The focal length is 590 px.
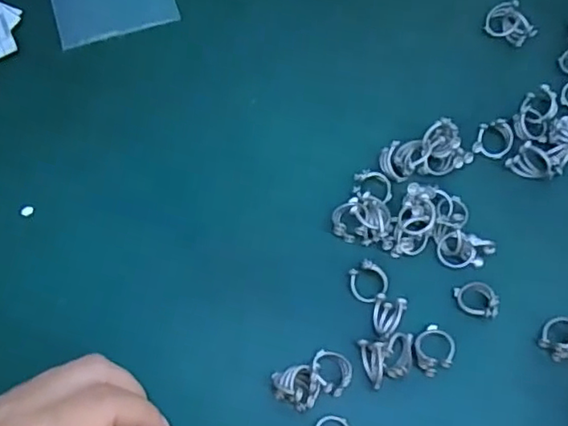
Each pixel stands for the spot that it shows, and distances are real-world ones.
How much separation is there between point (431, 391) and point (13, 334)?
23.1 centimetres

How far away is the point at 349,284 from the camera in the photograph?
13.15 inches

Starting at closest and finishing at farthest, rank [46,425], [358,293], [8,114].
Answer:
[46,425] < [358,293] < [8,114]

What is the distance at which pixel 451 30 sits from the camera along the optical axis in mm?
401

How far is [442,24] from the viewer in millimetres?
403

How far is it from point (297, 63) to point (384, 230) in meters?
0.126

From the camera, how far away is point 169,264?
0.338 m

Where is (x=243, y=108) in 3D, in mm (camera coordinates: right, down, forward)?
(-26, -65, 368)

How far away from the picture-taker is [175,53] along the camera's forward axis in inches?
14.98

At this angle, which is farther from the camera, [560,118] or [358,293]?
[560,118]

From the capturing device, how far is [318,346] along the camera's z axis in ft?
1.058

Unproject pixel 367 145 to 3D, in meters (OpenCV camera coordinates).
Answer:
(0.052, -0.042, 0.370)

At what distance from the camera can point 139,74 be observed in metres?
0.377

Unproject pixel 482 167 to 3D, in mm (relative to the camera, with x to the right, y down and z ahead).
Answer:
(121, -28, 363)

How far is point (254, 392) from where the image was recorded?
0.313m

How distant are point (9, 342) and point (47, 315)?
0.081 feet

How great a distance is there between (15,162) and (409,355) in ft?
0.845

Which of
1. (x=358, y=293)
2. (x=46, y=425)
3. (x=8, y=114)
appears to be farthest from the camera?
(x=8, y=114)

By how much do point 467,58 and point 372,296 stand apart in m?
0.178

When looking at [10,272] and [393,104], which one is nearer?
[10,272]

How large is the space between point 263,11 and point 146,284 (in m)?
0.197

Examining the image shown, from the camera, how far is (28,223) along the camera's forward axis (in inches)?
13.67

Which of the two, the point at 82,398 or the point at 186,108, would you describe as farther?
the point at 186,108
